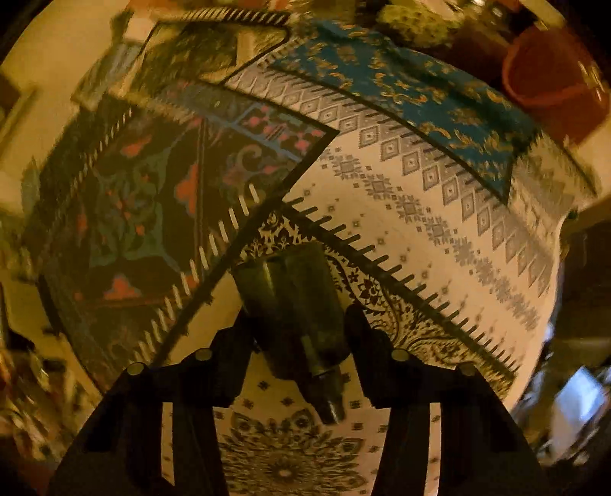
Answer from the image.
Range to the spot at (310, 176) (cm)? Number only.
12.6
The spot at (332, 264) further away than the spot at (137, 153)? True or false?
false
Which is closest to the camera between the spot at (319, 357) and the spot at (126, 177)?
spot at (319, 357)
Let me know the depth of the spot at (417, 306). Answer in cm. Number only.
10.6
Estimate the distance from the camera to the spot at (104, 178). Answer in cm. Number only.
14.4
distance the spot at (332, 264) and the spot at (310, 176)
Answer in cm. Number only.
5.1
